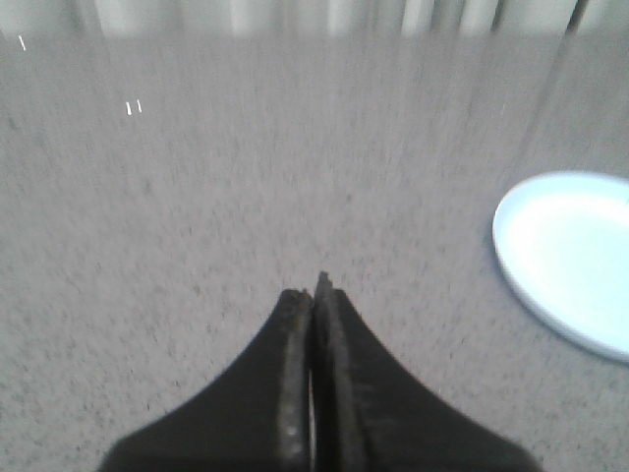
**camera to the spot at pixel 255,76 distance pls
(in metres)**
~0.60m

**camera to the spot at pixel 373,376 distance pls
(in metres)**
~0.08m

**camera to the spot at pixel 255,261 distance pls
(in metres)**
~0.38m

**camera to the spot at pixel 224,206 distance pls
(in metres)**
~0.42m

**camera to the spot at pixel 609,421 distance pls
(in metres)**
~0.29m

